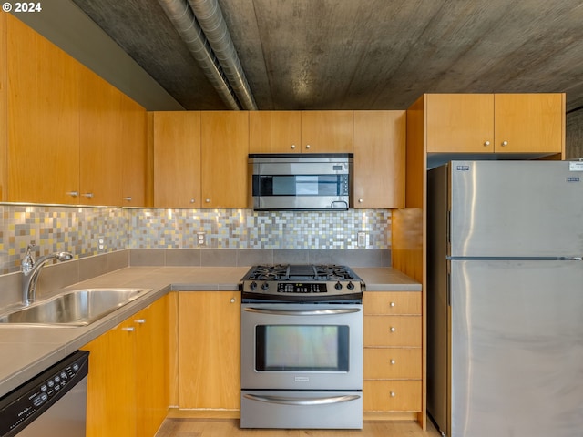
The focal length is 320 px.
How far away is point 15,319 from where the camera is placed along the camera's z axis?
5.02 ft

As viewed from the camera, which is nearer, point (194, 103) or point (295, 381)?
point (295, 381)

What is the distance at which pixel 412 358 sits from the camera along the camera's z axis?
6.97 feet

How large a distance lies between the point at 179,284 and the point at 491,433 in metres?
2.16

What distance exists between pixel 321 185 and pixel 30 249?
71.1 inches

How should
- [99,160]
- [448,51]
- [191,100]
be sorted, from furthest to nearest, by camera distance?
[191,100]
[448,51]
[99,160]

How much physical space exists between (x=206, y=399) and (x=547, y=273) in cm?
229

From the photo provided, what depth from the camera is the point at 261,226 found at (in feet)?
9.20

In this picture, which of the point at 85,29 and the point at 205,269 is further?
the point at 205,269

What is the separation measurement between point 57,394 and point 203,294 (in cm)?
109

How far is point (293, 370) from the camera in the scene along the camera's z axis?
81.0 inches

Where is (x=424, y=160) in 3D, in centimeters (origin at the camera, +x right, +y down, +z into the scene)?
(88, -39, 211)

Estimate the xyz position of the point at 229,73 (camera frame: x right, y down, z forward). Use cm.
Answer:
(-48, -111, 242)

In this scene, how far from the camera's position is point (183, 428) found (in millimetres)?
2121

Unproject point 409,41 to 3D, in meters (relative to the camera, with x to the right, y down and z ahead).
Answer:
(0.83, -1.25, 2.23)

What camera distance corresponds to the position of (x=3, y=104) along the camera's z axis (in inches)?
48.1

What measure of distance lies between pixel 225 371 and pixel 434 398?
143 centimetres

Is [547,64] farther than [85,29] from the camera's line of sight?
Yes

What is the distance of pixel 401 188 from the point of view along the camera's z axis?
8.04 ft

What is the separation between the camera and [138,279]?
7.38 feet

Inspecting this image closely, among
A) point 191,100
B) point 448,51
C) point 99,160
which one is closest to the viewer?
point 99,160

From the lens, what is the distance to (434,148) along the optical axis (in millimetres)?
2107

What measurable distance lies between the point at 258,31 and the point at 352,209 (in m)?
1.55
